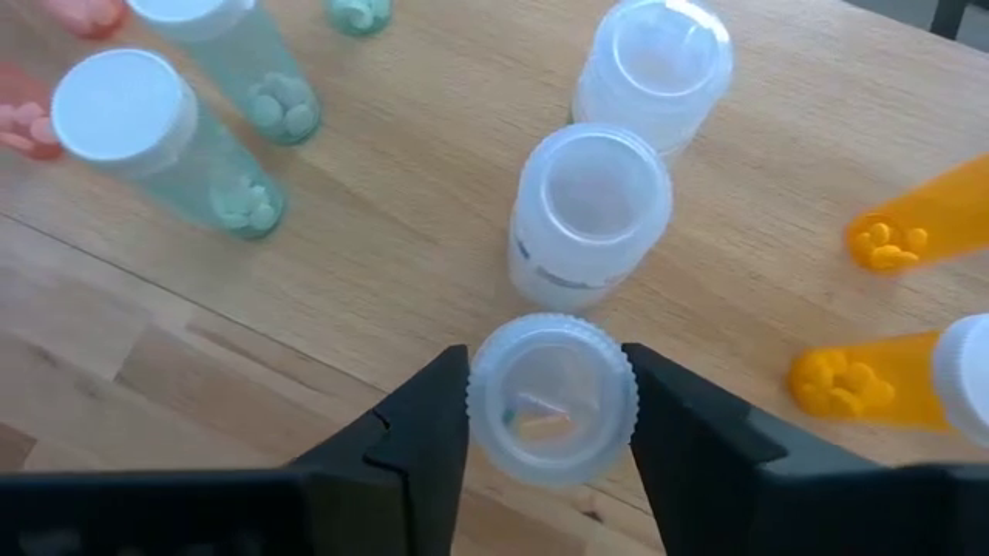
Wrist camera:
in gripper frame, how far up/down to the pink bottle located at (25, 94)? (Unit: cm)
5.5 up

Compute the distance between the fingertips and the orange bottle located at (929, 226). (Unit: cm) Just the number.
11.4

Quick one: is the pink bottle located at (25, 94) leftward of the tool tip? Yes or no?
Yes.

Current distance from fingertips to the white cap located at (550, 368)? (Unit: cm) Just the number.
1.6

